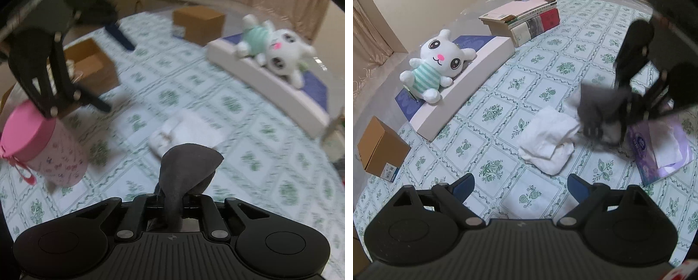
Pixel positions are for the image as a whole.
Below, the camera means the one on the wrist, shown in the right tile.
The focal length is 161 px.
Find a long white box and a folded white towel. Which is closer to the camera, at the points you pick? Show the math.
Long white box: at (473, 86), depth ≈ 38.6 cm
Folded white towel: at (548, 140), depth ≈ 24.8 cm
Depths: 24.8 < 38.6
Closer: folded white towel
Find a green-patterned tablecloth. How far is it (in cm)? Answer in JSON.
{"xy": [503, 86], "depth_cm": 38.6}
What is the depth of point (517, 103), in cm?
35.2
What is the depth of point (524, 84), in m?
0.371
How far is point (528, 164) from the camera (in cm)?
28.3
